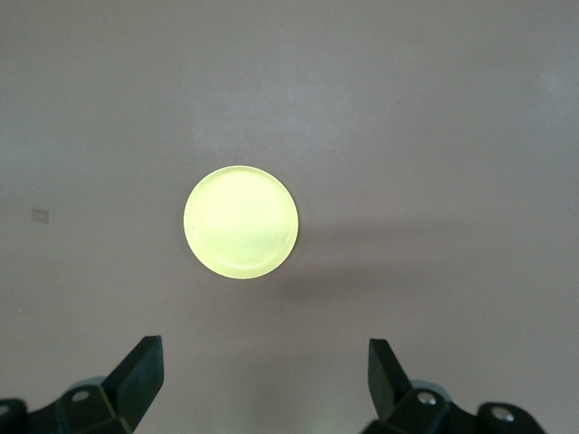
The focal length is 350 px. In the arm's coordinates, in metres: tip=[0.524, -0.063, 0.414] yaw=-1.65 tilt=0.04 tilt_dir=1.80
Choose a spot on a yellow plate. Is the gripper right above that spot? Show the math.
Yellow plate: pixel (240, 217)
Where the gripper would land: (293, 222)
Offset right in the image ≈ -0.088 m
Offset up in the image ≈ 0.008 m
Image right, in the arm's axes = (cos(yaw), sin(yaw)) = (cos(-1.65), sin(-1.65)) = (-0.079, -0.997)
Image up, in the arm's axes = (-sin(yaw), cos(yaw)) = (0.997, -0.079)
Move = offset right × image right + offset up × image up = -0.088 × (-0.079, -0.997) + 0.008 × (0.997, -0.079) = (0.015, 0.087) m
New position = tip + move = (0.524, -0.063) + (0.015, 0.087) = (0.539, 0.024) m
Distance to move = √(0.015² + 0.087²) = 0.088 m
Lined up (within 0.02 m)? 0.088 ≥ 0.02, so no
